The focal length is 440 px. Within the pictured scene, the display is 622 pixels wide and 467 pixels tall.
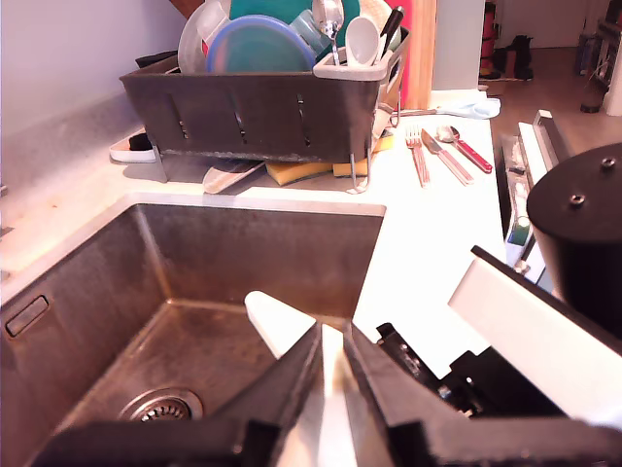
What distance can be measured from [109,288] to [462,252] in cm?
45.5

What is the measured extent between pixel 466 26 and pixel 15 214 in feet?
2.91

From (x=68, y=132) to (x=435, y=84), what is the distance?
73.1 centimetres

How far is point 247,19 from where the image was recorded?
1.632 feet

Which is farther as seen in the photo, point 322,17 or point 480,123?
point 480,123

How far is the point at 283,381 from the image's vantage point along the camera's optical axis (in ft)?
0.31

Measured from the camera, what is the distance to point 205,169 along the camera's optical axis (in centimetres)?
66.0

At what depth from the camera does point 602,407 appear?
0.391 ft

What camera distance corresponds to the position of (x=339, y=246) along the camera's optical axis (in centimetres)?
57.8

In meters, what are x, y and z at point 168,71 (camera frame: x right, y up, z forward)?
(-0.197, 0.219, 0.567)

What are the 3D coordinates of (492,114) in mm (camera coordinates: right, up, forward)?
(309, 233, 803)

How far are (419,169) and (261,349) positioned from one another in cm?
33.6

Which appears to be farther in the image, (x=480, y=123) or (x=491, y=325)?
(x=480, y=123)

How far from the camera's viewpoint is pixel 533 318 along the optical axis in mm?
137

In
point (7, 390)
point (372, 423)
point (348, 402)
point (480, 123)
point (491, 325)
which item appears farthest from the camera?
point (480, 123)

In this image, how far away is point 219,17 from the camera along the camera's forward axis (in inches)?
22.08

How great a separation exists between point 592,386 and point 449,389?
0.300 feet

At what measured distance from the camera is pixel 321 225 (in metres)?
0.57

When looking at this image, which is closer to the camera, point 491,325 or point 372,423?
point 372,423

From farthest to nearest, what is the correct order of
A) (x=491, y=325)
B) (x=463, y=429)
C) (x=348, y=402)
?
1. (x=491, y=325)
2. (x=348, y=402)
3. (x=463, y=429)

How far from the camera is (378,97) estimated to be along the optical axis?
54.8 centimetres

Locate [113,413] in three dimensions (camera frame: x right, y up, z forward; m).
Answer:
(-0.262, -0.215, 0.554)

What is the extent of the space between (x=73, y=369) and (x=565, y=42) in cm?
499.0
